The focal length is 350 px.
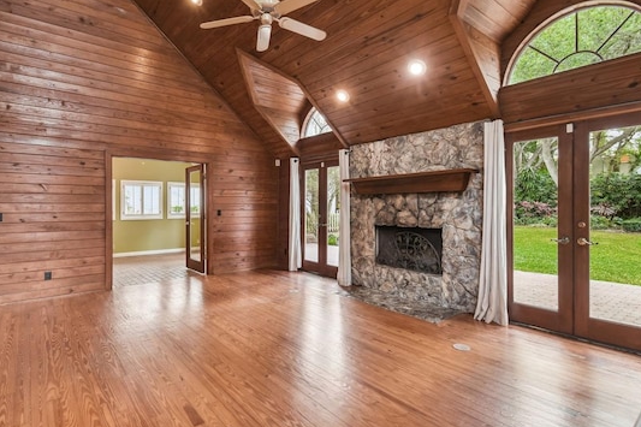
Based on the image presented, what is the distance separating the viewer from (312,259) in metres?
7.09

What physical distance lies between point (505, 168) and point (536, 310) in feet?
5.33

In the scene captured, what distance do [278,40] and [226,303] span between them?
12.0 ft

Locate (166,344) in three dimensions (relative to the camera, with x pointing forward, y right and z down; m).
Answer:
(3.37, -1.52, 1.28)

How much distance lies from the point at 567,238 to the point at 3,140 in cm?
701

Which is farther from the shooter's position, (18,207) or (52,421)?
(18,207)

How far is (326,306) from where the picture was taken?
479 cm

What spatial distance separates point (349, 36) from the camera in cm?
413

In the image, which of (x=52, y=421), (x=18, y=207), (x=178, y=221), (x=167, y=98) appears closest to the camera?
(x=52, y=421)

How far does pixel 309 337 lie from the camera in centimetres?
366

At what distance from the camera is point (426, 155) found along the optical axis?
16.1 ft

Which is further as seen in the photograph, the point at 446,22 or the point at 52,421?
the point at 446,22

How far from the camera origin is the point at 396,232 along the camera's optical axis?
18.2 ft

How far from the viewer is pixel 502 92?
13.2 ft

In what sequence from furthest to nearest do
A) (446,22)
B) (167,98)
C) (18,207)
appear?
(167,98) > (18,207) > (446,22)

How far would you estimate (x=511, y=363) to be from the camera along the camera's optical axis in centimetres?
317

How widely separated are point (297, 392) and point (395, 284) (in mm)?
3122

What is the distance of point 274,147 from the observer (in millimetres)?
7183

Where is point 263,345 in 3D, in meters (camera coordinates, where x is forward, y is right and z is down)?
(3.42, -0.56, 1.29)

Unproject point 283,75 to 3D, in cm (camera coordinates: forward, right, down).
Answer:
(526, -58, -211)

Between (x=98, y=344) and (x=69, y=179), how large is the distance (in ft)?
9.64

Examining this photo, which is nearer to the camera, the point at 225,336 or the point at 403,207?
the point at 225,336

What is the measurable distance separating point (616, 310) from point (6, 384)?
5.35 metres
